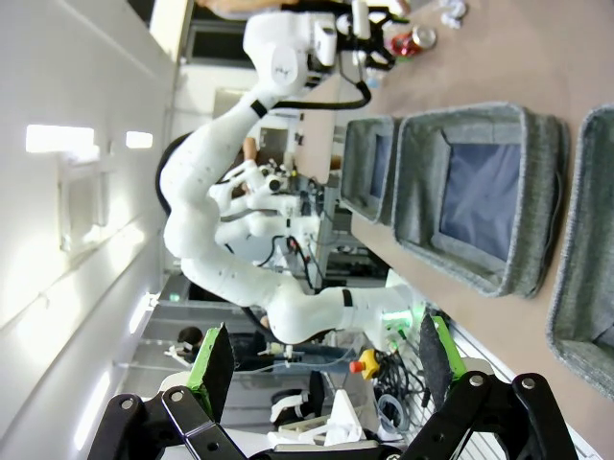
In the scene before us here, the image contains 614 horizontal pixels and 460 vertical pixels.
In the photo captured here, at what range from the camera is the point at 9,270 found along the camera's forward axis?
5.193 feet

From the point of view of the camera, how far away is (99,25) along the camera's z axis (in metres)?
2.368

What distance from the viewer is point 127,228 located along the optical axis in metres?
3.880

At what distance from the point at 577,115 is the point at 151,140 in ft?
17.123

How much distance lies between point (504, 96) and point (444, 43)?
0.223m

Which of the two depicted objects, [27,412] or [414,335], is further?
[27,412]

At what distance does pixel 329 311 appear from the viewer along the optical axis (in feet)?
2.907

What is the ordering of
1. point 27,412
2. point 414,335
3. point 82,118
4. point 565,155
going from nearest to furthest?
point 565,155
point 414,335
point 27,412
point 82,118

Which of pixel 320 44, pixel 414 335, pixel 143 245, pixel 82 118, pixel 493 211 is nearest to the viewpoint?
pixel 493 211

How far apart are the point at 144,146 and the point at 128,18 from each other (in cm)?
180.0

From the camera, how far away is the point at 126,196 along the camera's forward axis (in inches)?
149.68

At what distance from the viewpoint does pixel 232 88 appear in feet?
18.670

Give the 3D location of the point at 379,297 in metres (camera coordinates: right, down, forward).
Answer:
(0.202, 0.161, 0.940)

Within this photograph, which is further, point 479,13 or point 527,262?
point 479,13

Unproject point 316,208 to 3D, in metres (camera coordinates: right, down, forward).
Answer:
(0.061, -0.176, 2.048)

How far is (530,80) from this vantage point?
0.365 m

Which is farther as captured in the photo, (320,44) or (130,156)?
(130,156)

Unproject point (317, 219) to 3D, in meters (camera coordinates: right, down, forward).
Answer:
(0.065, -0.106, 1.999)

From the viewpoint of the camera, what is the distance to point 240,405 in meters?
3.903

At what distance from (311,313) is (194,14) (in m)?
6.106

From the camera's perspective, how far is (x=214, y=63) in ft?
17.875

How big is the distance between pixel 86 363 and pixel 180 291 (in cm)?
258.1

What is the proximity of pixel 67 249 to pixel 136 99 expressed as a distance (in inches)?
92.31
